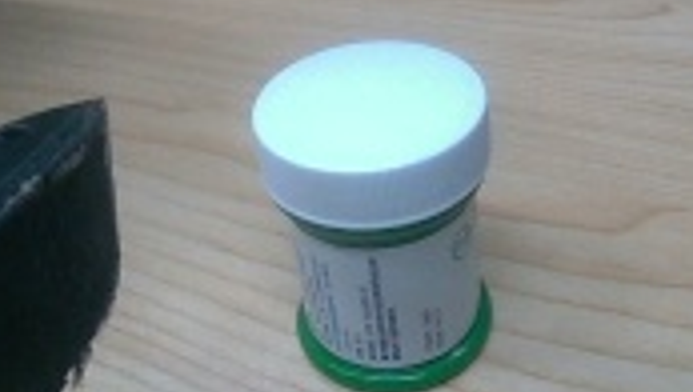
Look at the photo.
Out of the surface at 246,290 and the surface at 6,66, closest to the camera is the surface at 246,290.
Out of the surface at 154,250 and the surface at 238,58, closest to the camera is the surface at 154,250.
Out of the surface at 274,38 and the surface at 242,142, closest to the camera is the surface at 242,142.
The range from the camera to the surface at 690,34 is 25.4cm.
